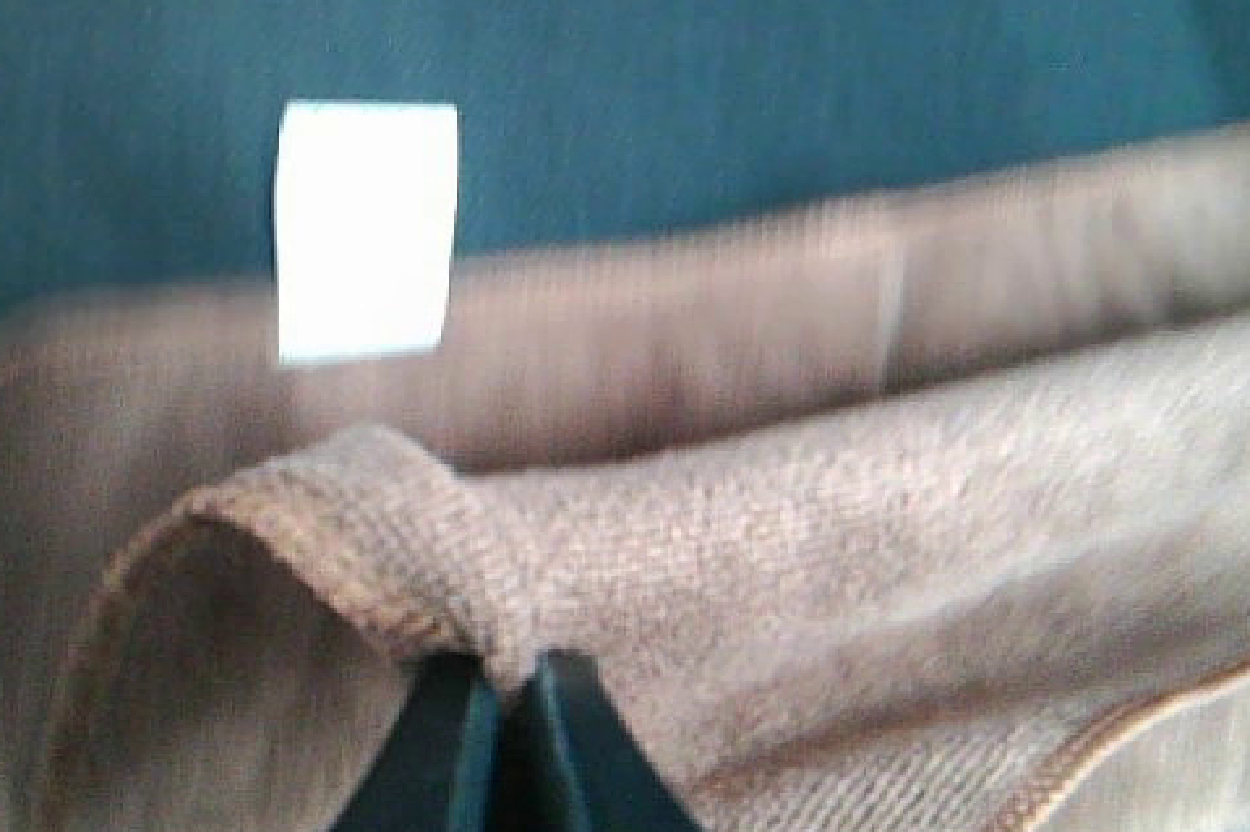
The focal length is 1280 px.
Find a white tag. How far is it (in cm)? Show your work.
Location: (366, 230)
Edge pixels: (360, 358), (367, 102)
Span in the image = √((367 − 360)² + (358 − 102)²) = 256 px
True span ≈ 4.3 cm
Depth = focal length × true span / span in the image = 1280 × 4.3 / 256 = 21.5 cm
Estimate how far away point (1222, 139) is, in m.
0.301
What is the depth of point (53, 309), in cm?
18.7
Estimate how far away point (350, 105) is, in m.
0.213
